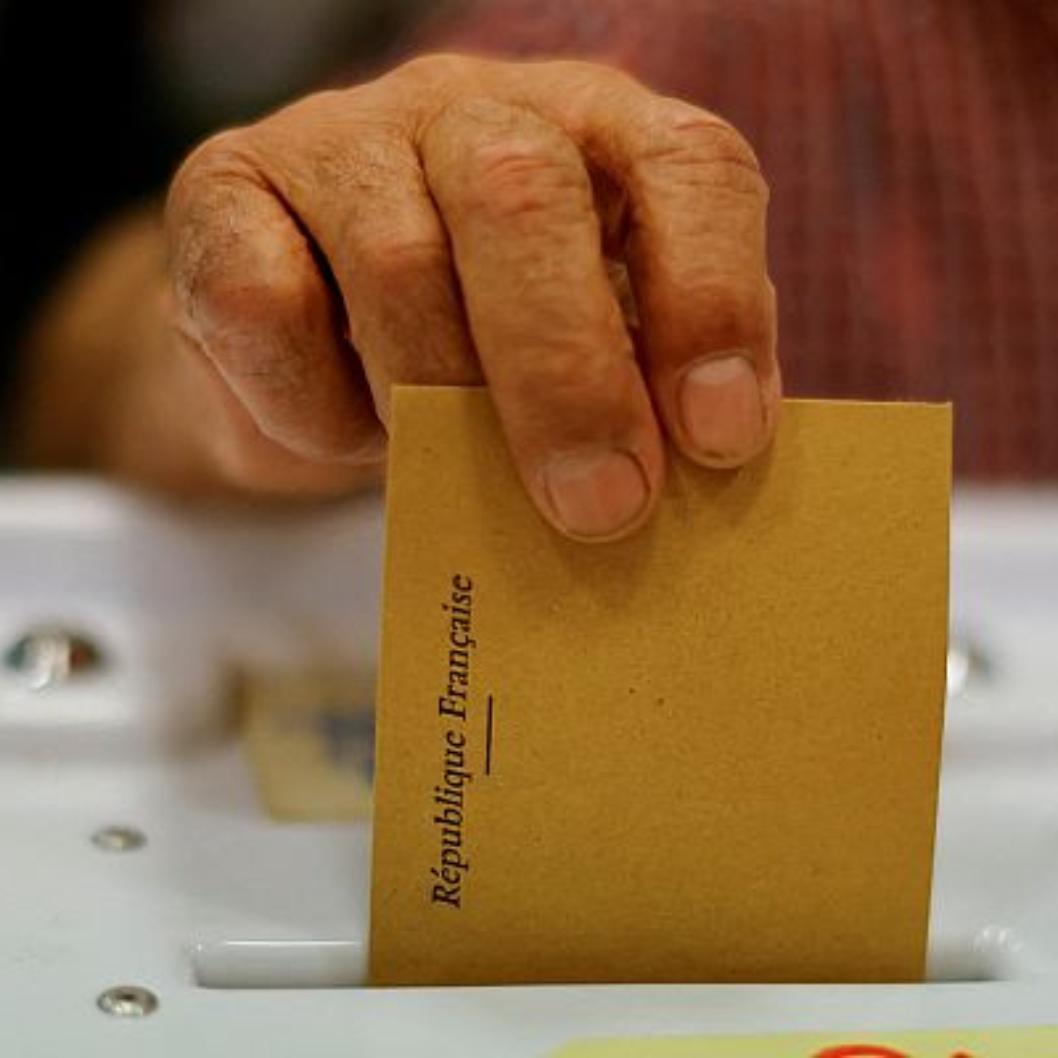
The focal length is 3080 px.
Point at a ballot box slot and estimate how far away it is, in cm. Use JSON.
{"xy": [350, 964], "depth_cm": 49.7}
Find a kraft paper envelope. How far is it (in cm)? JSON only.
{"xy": [659, 710], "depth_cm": 47.9}
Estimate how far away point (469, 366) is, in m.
0.483
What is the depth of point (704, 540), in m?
0.475
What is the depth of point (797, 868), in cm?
49.0
